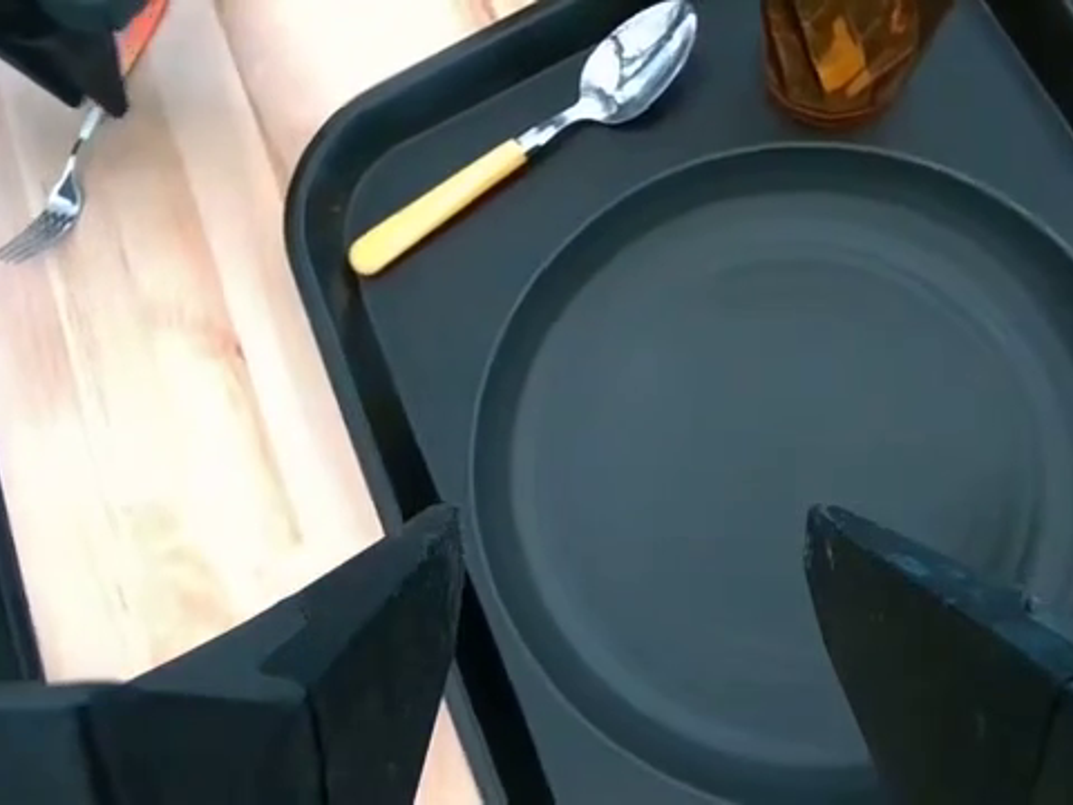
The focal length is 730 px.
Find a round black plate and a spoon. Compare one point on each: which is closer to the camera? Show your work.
Round black plate: pixel (812, 332), depth ≈ 30.1 cm
Spoon: pixel (638, 57), depth ≈ 33.2 cm
Compare the depths: 30.1 < 33.2
Answer: round black plate
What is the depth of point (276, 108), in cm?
38.2
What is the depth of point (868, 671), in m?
0.090
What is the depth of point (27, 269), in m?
0.392
